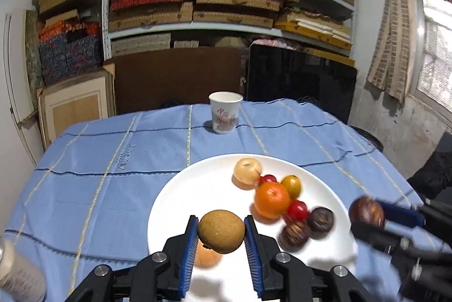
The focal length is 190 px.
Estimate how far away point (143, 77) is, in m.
1.028
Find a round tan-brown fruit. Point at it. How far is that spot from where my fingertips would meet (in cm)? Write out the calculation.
Where the fingertips would meet: at (219, 224), depth ≈ 13.1 cm
Round tan-brown fruit: at (220, 231), depth ≈ 10.2 cm
Ahead = object depth − fingertip depth = 10.2 − 13.1 = -2.9 cm
Right of the fingertips ≈ 0.1 cm
Down from the fingertips ≈ -0.4 cm
Total distance = √(ahead² + right² + down²) = √((-2.9)² + 0.1² + (-0.4)²) = 2.9 cm
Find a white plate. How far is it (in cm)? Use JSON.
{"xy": [191, 193], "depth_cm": 26.1}
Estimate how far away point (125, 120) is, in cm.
48.0
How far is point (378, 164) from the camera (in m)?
0.365
